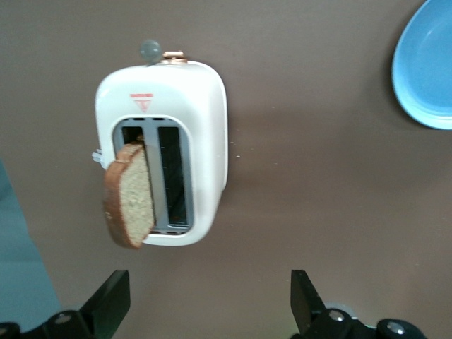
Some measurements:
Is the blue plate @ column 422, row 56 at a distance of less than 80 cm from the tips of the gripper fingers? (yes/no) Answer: yes
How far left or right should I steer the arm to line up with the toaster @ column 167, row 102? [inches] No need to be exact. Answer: 2 in left or so.
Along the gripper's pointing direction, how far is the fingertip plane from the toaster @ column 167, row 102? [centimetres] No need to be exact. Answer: About 13 cm along the axis.
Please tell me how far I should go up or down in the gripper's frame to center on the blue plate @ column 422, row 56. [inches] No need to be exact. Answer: Shift 8 in up.
